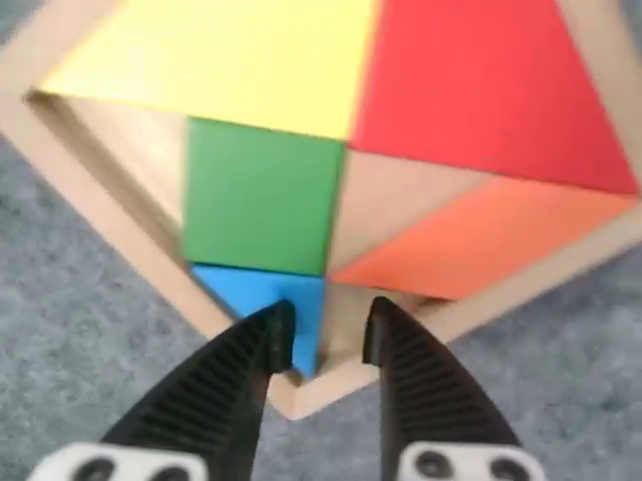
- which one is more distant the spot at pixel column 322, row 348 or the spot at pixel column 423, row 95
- The spot at pixel column 322, row 348.
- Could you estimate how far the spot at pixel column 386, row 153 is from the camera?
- Approximately 10.8 cm.
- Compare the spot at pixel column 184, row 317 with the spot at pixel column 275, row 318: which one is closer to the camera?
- The spot at pixel column 275, row 318.
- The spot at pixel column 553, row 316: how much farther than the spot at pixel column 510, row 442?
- Approximately 4.6 cm.
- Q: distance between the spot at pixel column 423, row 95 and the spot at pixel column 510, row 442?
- Approximately 7.1 cm.
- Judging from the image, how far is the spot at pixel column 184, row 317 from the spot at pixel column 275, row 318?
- Approximately 4.2 cm.
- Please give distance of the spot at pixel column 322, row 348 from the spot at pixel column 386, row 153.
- Approximately 6.7 cm.
